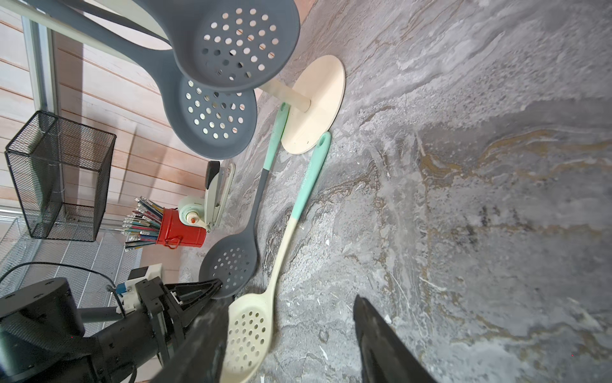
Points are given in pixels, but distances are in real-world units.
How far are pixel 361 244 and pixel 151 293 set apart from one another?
25.6 centimetres

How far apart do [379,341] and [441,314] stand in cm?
10.5

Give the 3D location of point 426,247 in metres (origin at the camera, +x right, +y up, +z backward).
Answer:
(0.098, -0.040, -0.156)

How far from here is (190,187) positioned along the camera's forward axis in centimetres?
73.8

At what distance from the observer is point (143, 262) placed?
2.494ft

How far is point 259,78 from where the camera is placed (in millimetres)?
164

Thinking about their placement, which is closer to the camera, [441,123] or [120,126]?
[441,123]

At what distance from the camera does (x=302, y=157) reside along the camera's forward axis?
31.2cm

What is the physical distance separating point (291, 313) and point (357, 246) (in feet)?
0.404

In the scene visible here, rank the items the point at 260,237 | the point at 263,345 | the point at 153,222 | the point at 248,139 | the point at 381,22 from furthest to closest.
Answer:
the point at 153,222, the point at 260,237, the point at 263,345, the point at 381,22, the point at 248,139

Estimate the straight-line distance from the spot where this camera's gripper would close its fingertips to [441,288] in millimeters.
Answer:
111

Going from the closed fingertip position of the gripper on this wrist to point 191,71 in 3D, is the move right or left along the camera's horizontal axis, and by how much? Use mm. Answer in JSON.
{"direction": "left", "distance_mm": 81}

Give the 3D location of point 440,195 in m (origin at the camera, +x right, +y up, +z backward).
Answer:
(0.107, -0.004, -0.156)

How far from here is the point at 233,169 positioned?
53.3cm

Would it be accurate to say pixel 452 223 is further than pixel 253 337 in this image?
No

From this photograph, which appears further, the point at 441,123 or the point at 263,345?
the point at 263,345

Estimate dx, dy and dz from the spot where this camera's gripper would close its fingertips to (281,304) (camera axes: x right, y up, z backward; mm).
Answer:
(-16, -89, -184)

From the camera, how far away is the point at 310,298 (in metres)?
0.239

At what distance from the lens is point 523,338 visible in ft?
0.365

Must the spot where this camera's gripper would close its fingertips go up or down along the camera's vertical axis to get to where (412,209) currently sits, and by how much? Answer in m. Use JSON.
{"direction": "up", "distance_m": 0.035}

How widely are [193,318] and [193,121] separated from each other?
23.9 cm

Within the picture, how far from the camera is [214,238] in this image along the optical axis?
0.558 metres

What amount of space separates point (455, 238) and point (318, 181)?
15.5cm

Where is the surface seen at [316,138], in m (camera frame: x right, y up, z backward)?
(0.031, 0.064, -0.286)

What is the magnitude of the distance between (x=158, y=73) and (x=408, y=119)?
0.237 metres

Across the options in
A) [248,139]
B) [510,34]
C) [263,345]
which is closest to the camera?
[510,34]

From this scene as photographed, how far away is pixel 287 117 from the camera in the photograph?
36.9 cm
